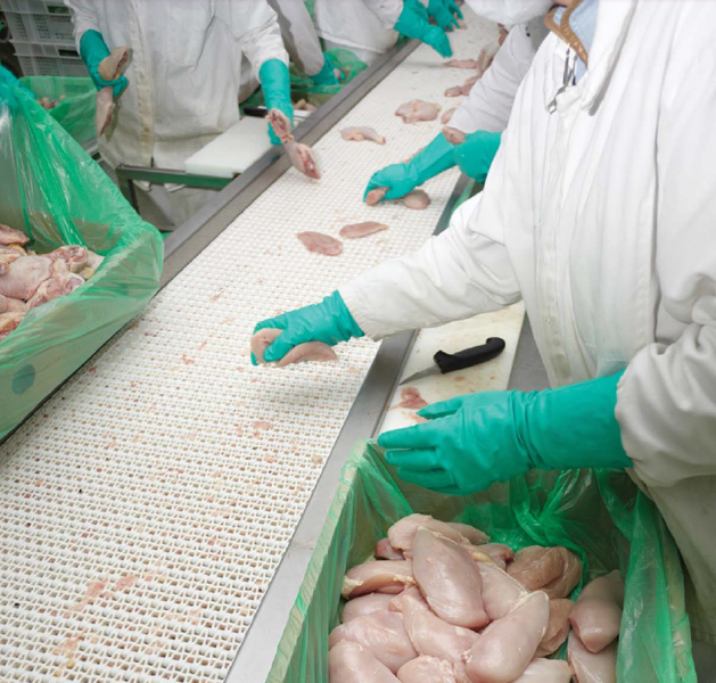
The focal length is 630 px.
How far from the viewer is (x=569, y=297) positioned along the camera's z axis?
42.3 inches

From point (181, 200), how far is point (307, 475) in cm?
256

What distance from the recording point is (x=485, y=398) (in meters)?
1.05

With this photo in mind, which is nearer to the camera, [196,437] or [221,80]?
[196,437]

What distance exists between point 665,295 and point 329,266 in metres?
1.08

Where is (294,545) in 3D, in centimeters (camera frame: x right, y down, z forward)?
(-11, 34, 105)

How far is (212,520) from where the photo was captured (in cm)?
110

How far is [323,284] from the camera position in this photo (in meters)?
1.73

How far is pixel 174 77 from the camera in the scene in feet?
10.6

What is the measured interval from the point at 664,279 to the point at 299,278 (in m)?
1.07

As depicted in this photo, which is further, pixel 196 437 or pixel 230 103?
pixel 230 103

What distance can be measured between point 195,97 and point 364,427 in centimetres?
265

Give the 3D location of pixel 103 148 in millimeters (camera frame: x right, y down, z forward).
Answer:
(-1372, -1038, 3379)

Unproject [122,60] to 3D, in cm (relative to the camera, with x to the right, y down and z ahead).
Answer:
(-99, -117, 263)

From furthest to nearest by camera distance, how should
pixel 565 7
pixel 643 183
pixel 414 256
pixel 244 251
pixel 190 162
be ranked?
pixel 190 162
pixel 244 251
pixel 414 256
pixel 565 7
pixel 643 183

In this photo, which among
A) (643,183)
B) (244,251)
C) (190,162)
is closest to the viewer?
(643,183)

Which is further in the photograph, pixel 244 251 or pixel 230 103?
pixel 230 103

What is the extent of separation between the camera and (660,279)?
0.86 metres

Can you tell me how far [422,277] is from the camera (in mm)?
1330

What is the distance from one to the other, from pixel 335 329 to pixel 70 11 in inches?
116

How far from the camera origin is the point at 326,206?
2.13m

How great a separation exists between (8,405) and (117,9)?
8.18ft

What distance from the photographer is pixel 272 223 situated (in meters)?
2.02
